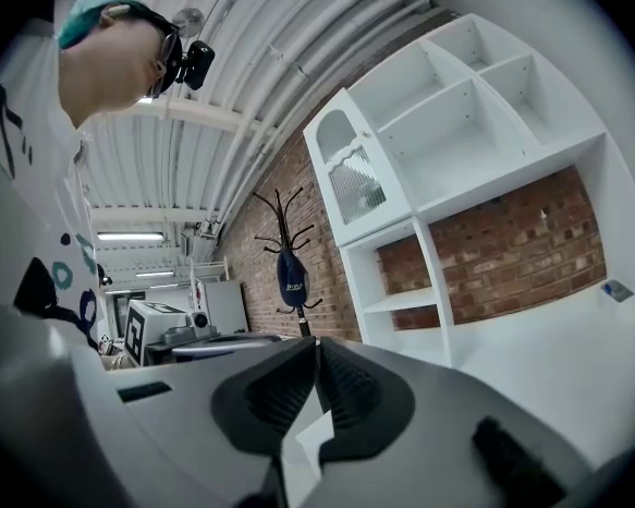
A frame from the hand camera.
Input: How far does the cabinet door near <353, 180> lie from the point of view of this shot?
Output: Roughly 56.9 cm.
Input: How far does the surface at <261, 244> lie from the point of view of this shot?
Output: Roughly 180.9 cm.
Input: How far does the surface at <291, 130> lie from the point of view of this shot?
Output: Roughly 133.8 cm.
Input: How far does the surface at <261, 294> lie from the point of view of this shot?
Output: Roughly 185.4 cm.
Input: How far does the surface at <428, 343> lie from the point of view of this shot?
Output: Roughly 55.8 cm.
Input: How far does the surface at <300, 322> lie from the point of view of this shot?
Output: Roughly 80.4 cm.
